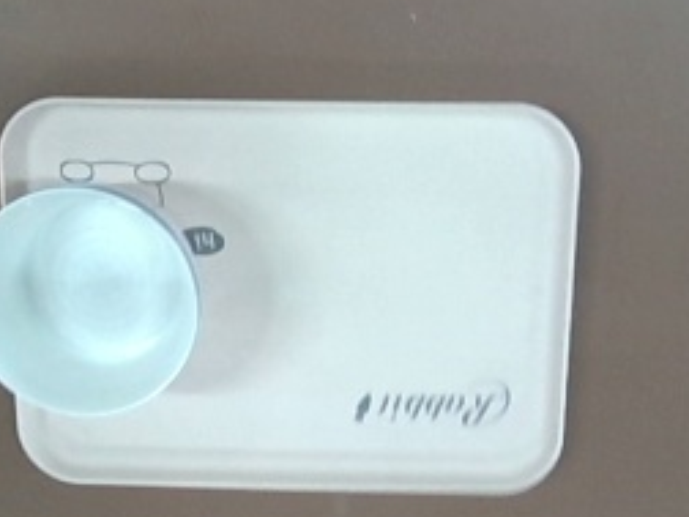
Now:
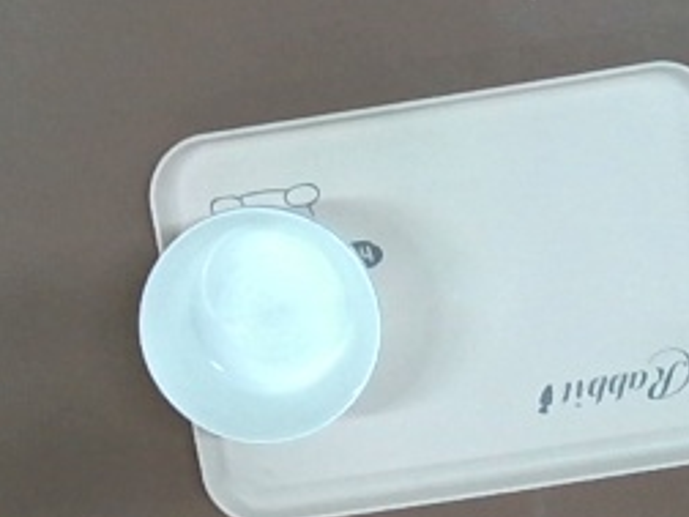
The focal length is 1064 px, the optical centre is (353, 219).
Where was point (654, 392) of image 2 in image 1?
[469, 418]
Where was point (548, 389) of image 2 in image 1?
[366, 398]
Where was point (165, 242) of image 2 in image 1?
[5, 199]
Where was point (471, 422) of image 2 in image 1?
[287, 418]
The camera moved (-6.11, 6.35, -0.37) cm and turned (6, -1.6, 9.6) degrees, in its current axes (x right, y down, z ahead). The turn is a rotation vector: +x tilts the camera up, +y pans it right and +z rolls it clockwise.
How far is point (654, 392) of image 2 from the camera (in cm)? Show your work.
Same point in image 1: (469, 418)
Lens distortion: small
Without the rotation = (469, 418) rotated by (-6, 1.6, -9.6) degrees = (544, 511)
Parallax in y = 511 - 392 = 119 px
Pixels from centre = 511 - 219 = 292 px
Depth = (focal length * move down - pixels from centre * move ahead) / parallax = (1064 * 6.35 - 292 * (-0.37)) / 119 = (6756.4 - (-108.04)) / 119 = 6864.44 / 119 = 57.7 cm
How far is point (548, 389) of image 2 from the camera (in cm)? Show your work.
Same point in image 1: (366, 398)
Lens distortion: small
Without the rotation = (366, 398) rotated by (-6, 1.6, -9.6) degrees = (436, 507)
Parallax in y = 507 - 389 = 118 px
Pixels from centre = 507 - 219 = 288 px
Depth = (focal length * move down - pixels from centre * move ahead) / parallax = (1064 * 6.35 - 288 * (-0.37)) / 118 = (6756.4 - (-106.56)) / 118 = 6862.96 / 118 = 58.2 cm
